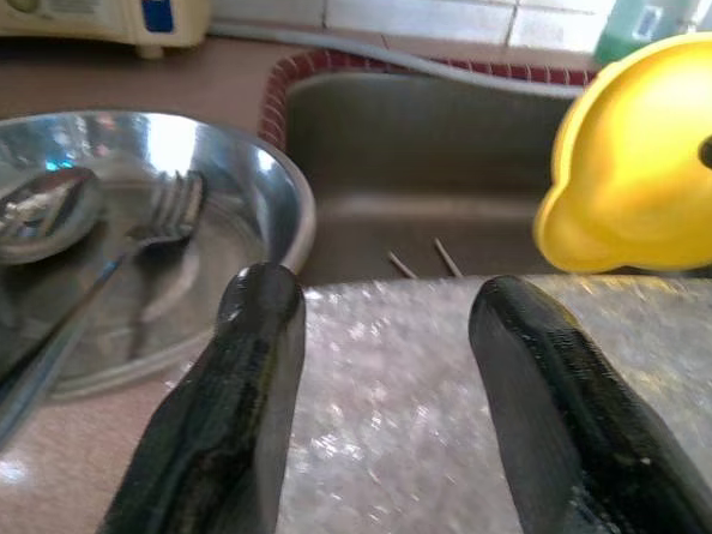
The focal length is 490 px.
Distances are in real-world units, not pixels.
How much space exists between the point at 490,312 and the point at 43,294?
0.16 m

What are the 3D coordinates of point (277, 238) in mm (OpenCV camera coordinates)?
(-31, -11, 188)

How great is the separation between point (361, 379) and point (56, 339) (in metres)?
0.09

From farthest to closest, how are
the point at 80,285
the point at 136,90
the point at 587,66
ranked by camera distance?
the point at 587,66
the point at 136,90
the point at 80,285

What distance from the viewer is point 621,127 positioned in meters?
0.24

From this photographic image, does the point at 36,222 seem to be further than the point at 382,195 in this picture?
No

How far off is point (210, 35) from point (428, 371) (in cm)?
39.8

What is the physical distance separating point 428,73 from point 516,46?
14.8cm

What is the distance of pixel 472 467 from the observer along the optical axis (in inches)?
4.25

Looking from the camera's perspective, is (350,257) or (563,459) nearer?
(563,459)

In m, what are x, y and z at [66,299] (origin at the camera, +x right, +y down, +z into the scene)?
(-0.108, 0.012, 0.178)

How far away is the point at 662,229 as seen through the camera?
26.3 cm

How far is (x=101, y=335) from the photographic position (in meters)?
0.17

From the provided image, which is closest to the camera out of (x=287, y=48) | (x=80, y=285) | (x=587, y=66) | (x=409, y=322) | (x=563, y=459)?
(x=563, y=459)

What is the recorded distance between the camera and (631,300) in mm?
149

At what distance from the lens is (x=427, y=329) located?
134 millimetres

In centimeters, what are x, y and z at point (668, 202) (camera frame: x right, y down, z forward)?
(16.9, -3.5, 25.9)

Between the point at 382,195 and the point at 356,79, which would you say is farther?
the point at 382,195

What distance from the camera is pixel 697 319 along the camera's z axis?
5.73 inches

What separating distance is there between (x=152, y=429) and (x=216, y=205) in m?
0.16

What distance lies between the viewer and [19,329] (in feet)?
0.54

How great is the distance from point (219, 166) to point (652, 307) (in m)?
0.18

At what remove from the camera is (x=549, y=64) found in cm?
48.1
